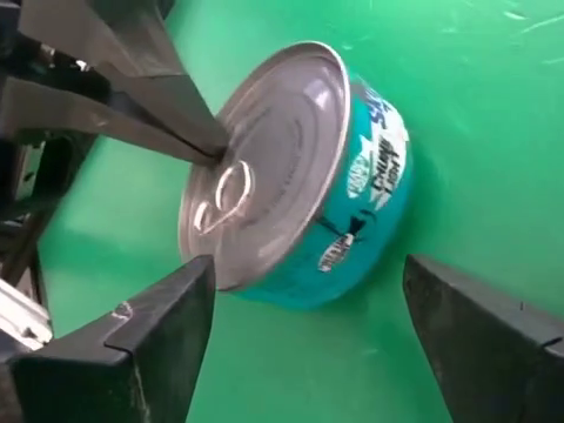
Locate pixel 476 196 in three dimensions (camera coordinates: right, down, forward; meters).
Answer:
(0.058, -0.004, 0.114)

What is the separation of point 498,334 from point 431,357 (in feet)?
0.091

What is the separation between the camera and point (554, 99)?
0.107m

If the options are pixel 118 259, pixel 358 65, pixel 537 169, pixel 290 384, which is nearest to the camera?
pixel 537 169

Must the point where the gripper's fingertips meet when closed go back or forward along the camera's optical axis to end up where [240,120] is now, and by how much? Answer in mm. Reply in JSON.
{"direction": "forward", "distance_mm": 40}

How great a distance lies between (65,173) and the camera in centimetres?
20.8

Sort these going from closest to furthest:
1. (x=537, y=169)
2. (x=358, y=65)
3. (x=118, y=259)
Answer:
(x=537, y=169), (x=358, y=65), (x=118, y=259)

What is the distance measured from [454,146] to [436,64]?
35mm

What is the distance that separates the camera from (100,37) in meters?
0.134

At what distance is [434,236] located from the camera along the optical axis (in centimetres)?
11.8

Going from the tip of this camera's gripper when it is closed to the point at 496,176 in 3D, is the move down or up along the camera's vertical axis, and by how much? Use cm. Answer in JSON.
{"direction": "up", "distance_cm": 2.9}

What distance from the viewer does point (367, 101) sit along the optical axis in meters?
0.113

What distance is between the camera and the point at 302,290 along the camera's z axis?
11.7 centimetres

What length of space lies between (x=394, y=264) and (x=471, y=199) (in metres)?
0.031

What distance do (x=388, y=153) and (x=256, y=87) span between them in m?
0.061

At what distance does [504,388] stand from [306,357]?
76mm

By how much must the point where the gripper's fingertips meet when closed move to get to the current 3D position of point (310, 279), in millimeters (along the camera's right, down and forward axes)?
(-2, 2, 4)

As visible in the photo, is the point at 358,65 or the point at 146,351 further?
the point at 358,65

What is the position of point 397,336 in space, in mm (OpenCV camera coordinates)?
(35, 38, 116)

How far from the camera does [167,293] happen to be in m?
0.079

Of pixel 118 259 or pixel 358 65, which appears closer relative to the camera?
pixel 358 65

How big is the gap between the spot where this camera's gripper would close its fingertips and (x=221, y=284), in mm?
32

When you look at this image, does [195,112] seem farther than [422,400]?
Yes

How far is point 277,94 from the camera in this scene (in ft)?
0.444

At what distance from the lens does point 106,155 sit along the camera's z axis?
31.6cm

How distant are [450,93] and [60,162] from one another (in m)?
0.187

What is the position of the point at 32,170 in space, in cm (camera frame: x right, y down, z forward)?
(-12.0, -2.0, 18.4)
